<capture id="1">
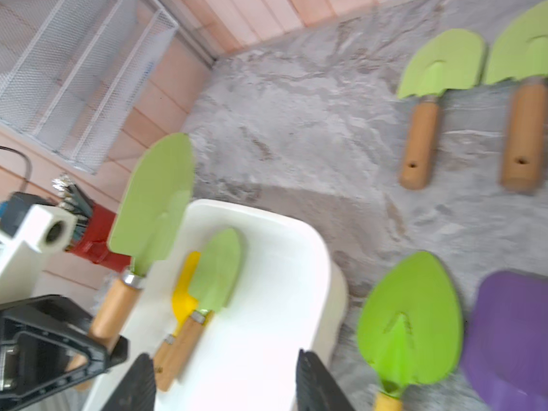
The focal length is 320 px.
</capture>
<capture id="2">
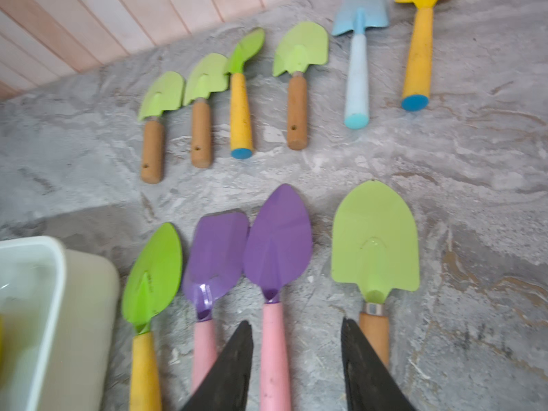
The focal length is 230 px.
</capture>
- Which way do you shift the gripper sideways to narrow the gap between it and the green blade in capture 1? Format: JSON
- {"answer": "left"}
